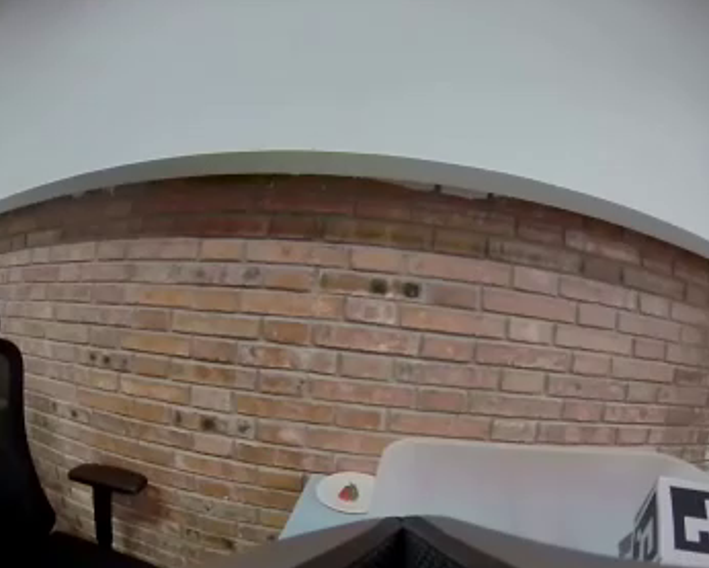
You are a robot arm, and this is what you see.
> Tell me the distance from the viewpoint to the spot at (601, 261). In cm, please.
62.1 cm
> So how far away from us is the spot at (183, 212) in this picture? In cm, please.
73.7 cm
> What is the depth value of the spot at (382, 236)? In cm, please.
67.8 cm
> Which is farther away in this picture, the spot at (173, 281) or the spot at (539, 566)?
the spot at (173, 281)
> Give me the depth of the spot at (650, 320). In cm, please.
58.5 cm
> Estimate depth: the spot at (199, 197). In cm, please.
73.7 cm
